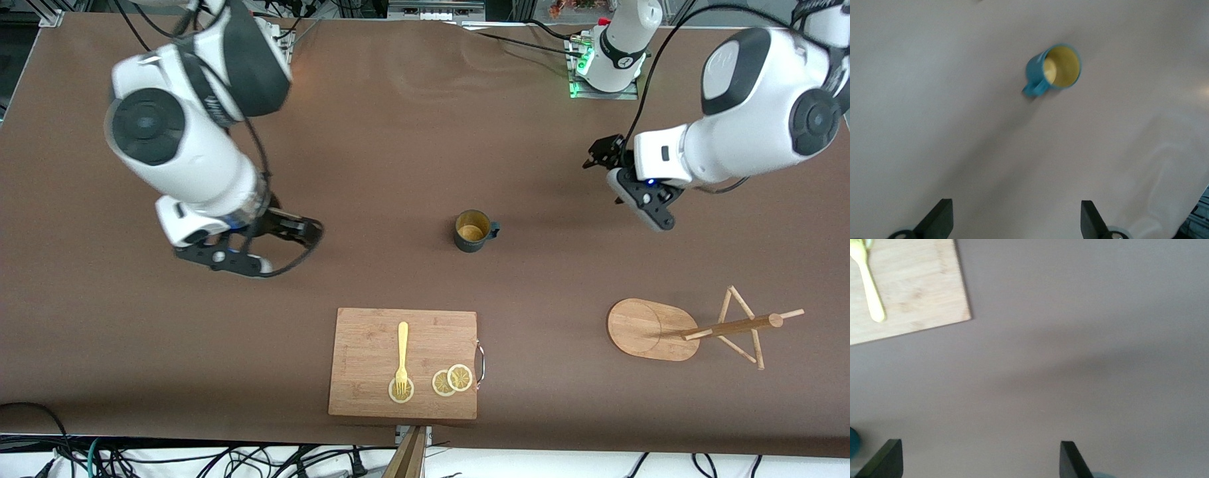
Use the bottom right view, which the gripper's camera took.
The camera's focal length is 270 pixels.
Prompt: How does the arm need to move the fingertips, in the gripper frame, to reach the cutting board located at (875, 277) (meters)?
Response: 0.210 to the left, 0.148 up, 0.328 forward

